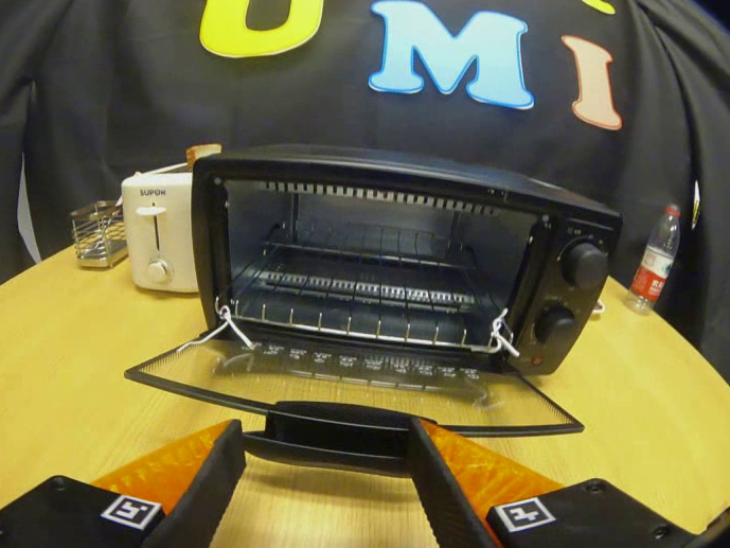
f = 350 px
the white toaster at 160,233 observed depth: 325 mm.
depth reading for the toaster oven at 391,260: 464 mm.
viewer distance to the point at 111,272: 401 mm.
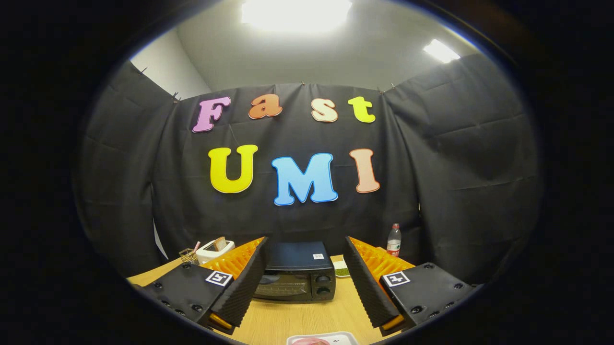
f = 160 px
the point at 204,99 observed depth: 911 mm.
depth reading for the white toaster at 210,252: 431 mm.
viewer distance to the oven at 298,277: 322 mm.
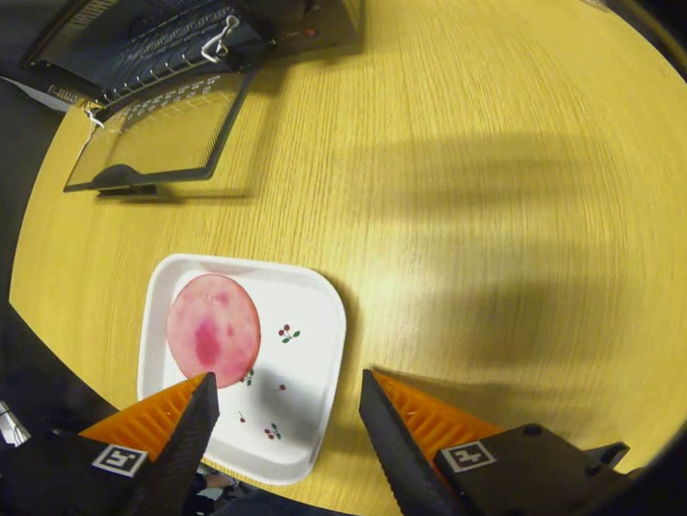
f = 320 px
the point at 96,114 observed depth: 246 mm.
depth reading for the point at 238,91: 181 mm.
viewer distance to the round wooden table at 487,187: 162 mm.
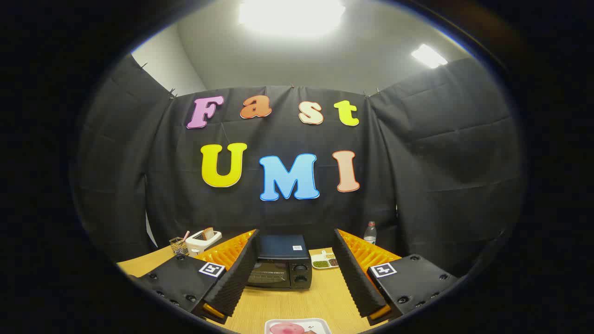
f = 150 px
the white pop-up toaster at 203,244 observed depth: 427 mm.
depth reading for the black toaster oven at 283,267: 348 mm.
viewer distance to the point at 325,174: 940 mm.
